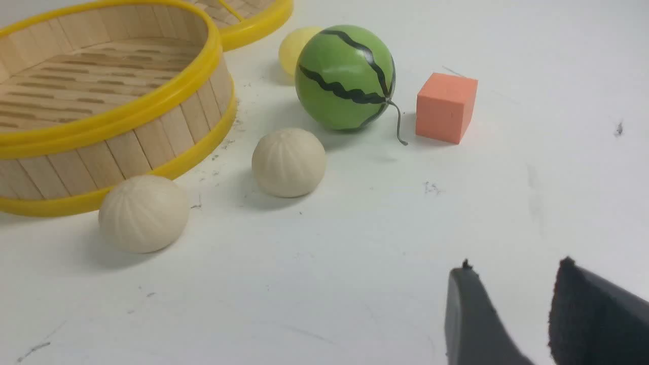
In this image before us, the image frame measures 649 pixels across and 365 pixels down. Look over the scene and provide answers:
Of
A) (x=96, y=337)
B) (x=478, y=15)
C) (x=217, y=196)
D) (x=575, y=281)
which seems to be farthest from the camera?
(x=478, y=15)

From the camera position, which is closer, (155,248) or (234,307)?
(234,307)

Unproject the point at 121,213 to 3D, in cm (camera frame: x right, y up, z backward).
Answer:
(-12.4, -1.3, -27.0)

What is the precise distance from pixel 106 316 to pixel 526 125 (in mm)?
312

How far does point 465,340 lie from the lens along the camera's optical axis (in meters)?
0.085

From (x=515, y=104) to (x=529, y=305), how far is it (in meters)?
0.190

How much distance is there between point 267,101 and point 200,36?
8.7 cm

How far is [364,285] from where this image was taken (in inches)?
10.18

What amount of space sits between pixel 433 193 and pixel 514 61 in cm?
19.4

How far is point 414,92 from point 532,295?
0.704ft

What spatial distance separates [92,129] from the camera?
0.942ft

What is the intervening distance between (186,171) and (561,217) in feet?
0.852

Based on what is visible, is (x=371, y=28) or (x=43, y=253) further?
(x=371, y=28)

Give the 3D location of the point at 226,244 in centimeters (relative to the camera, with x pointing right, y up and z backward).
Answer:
(-6.8, -3.4, -29.0)

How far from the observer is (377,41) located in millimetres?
328

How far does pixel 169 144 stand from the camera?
1.064 feet

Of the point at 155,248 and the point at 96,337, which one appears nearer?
the point at 96,337

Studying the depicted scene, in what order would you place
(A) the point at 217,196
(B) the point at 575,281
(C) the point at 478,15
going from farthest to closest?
1. (C) the point at 478,15
2. (A) the point at 217,196
3. (B) the point at 575,281

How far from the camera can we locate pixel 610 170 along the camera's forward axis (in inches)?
12.11

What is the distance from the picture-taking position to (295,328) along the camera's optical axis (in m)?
0.243

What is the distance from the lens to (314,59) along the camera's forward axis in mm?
322

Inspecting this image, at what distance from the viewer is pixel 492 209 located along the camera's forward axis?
292 millimetres

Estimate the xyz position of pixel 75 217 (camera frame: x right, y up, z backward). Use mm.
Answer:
(-180, -19, -321)
